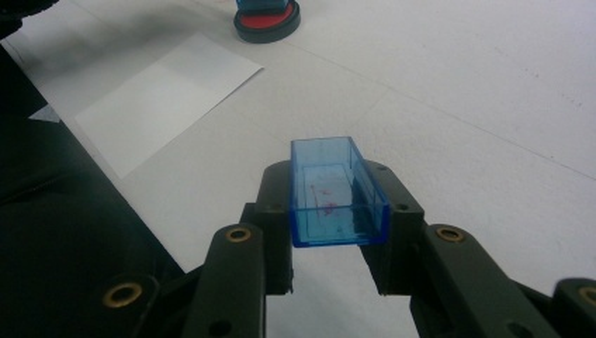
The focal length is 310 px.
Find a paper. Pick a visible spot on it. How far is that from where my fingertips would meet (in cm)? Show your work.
Where the fingertips would meet: pixel (321, 186), depth ≈ 11.2 cm
Paper: pixel (141, 116), depth ≈ 27.1 cm
Ahead = object depth − fingertip depth = 27.1 − 11.2 = 15.9 cm
Right of the fingertips ≈ -14.8 cm
Down from the fingertips ≈ -5.3 cm
Total distance = √(ahead² + right² + down²) = √(15.9² + (-14.8)² + (-5.3)²) = 22.4 cm
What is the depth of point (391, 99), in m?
0.237
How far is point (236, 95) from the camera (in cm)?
26.7
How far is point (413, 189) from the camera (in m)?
0.192
